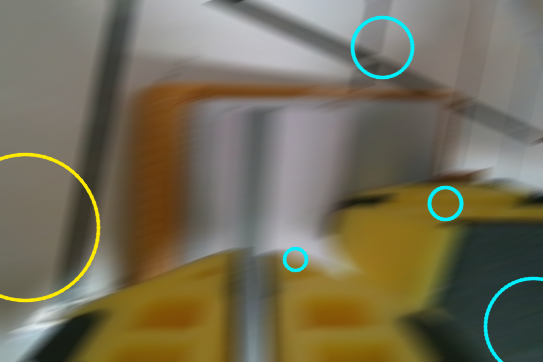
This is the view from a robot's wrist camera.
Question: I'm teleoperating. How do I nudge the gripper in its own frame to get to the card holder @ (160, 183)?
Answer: Left by 2.3 centimetres, up by 1.5 centimetres and forward by 1.3 centimetres

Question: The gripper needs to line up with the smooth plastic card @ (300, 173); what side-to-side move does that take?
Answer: Right by 1.5 centimetres

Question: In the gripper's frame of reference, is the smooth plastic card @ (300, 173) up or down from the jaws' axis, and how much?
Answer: Up by 0.4 centimetres

